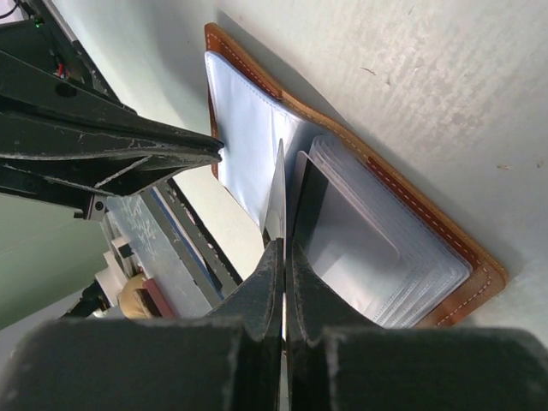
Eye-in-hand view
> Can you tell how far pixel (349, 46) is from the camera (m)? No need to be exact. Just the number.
0.12
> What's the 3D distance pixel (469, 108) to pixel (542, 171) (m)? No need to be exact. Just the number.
0.02
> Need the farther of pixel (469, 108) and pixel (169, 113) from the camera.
pixel (169, 113)
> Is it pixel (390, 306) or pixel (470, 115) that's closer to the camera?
pixel (470, 115)
